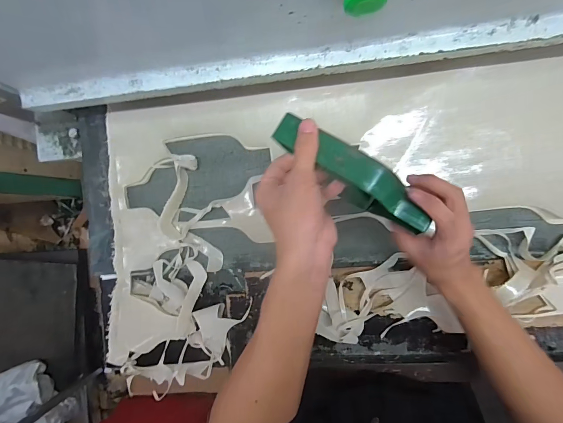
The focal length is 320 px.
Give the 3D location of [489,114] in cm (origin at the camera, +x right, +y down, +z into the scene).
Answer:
(31.6, -14.7, 48.6)

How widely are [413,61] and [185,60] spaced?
385 mm

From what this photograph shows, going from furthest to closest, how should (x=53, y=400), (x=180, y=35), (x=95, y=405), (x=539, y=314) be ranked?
(x=95, y=405)
(x=53, y=400)
(x=180, y=35)
(x=539, y=314)

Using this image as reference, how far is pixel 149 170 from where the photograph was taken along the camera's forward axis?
1.795 ft

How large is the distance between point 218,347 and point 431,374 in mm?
341

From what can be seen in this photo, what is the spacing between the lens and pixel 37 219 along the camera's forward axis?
1784mm

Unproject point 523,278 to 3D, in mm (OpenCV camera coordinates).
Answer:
(341, 94, 452)

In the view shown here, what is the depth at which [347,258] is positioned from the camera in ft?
1.69

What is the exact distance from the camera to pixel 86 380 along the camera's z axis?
171.3cm

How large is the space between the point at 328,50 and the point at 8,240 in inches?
87.01

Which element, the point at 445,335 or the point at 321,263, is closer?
the point at 321,263

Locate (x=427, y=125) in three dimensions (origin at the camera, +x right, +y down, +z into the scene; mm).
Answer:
(222, -132, 490)

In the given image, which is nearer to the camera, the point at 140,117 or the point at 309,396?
the point at 309,396

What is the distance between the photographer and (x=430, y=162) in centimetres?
49.2

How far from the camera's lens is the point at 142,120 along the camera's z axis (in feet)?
1.76

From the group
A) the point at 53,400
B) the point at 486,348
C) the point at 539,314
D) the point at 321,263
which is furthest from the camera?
the point at 53,400

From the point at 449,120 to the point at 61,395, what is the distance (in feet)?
6.76

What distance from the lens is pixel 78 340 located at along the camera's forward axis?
1694mm

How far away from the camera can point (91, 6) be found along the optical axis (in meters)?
0.53

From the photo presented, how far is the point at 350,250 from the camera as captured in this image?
0.51m

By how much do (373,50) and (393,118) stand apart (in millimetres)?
119

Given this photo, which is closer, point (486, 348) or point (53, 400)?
point (486, 348)

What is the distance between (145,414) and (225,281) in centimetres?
165.9
